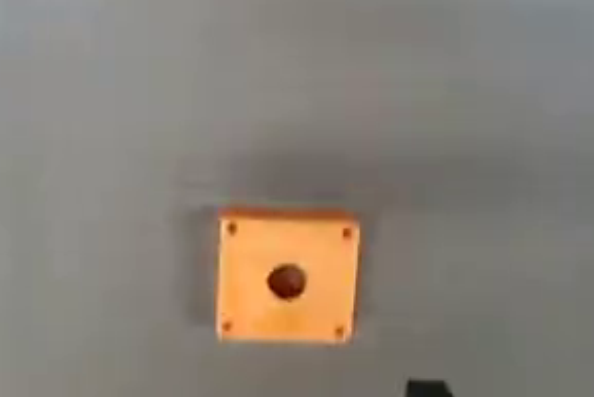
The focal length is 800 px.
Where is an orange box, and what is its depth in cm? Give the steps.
Location: (288, 266)
Opposite edges: (218, 274), (356, 279)
Size in pixels = sqrt((356 - 218)**2 + (279 - 274)**2) = 138 px
True size ~ 7.8 cm
Distance = focal length * true size / size in pixels = 800 * 7.8 / 138 = 45.2 cm
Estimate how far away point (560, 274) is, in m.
0.486
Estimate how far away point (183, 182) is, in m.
0.471
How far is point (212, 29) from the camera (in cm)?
45.7
